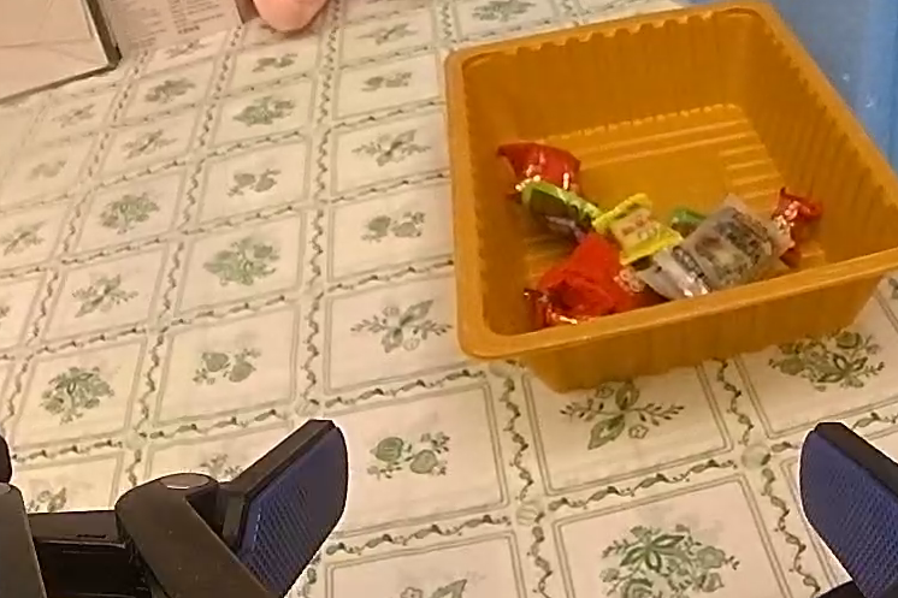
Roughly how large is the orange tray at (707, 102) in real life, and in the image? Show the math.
True span: about 21.4 cm
Edge pixels: (454, 232), (876, 148)
Apparent span = sqrt((876 - 454)^2 + (232 - 148)^2) = 430 px
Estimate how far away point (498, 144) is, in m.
0.564
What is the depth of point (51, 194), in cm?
63.5
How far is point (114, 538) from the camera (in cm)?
8.4
